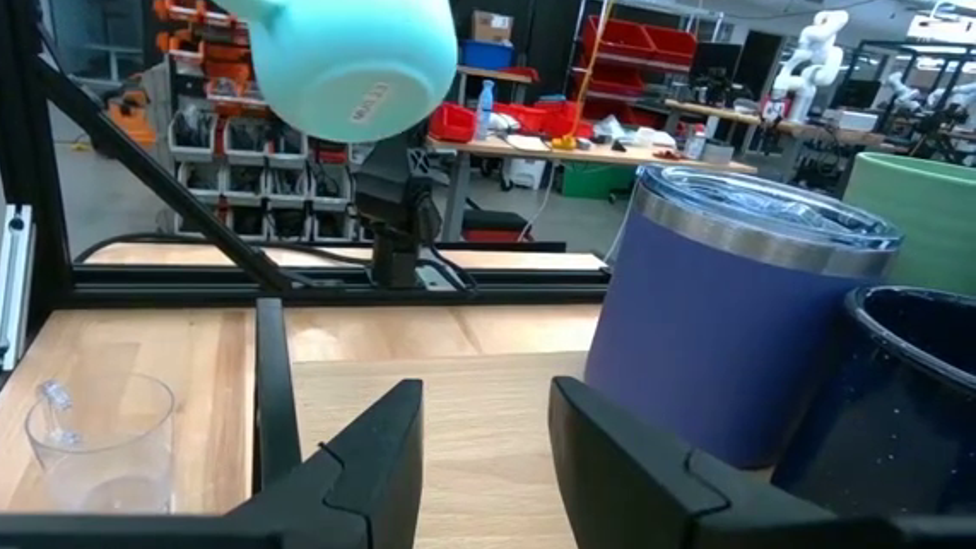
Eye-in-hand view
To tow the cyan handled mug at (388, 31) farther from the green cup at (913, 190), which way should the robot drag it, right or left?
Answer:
left
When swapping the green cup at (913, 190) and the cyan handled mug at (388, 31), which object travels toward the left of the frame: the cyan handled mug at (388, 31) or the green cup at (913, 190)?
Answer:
the green cup
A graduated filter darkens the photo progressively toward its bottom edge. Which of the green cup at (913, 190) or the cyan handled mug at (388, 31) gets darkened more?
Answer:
the green cup
